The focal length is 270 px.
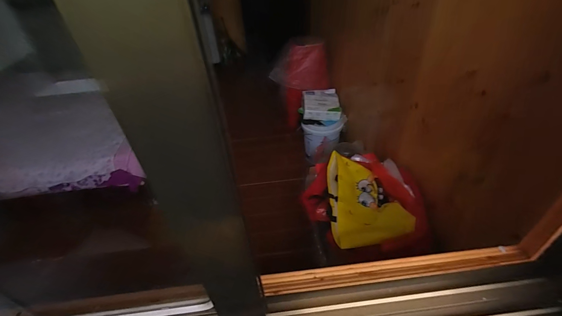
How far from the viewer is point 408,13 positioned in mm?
1101

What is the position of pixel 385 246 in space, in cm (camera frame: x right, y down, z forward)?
(39.1, 32.9, 101.6)

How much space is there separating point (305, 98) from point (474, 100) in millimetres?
1305

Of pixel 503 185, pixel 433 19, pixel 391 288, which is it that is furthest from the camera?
pixel 433 19

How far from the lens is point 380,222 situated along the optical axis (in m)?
1.12

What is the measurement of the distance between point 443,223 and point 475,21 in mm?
666

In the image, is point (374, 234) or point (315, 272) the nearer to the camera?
point (315, 272)

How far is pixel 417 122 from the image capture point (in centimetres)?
112.2

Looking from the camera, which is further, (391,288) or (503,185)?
(503,185)

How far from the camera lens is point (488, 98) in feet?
2.49

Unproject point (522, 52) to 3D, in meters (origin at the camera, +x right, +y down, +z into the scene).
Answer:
(0.561, -0.246, 0.632)

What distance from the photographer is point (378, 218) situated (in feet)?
3.69

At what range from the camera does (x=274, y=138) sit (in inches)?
94.54

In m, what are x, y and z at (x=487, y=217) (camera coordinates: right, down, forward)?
(0.604, 0.174, 0.797)

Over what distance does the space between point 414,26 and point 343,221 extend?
847mm

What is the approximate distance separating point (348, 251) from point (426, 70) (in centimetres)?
73.9

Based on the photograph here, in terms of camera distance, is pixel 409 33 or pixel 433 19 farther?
pixel 409 33

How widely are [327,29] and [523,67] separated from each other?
6.033 feet

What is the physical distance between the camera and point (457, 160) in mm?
910

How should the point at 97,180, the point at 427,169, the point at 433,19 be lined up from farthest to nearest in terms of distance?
1. the point at 97,180
2. the point at 427,169
3. the point at 433,19

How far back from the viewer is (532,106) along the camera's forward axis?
620 mm

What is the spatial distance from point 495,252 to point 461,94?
0.61 metres

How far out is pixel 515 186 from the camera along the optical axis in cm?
69.4
